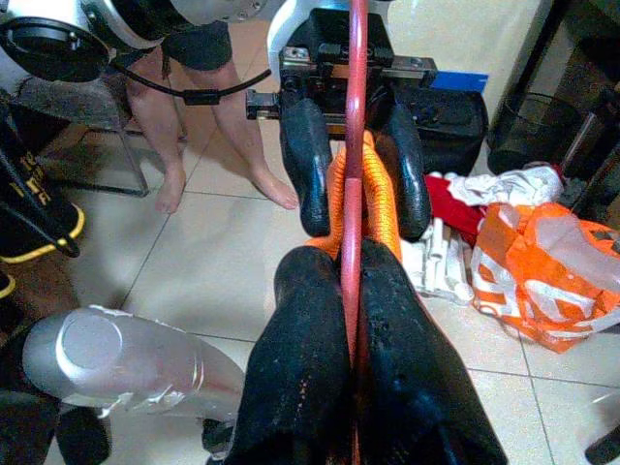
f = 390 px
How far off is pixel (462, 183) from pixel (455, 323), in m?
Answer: 0.469 metres
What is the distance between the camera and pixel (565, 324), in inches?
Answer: 33.9 inches
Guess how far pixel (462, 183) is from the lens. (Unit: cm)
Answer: 126.1 centimetres
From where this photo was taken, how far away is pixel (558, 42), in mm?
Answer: 1334 millimetres
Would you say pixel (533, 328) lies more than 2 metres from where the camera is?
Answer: No
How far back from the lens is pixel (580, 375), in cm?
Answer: 93.6 centimetres
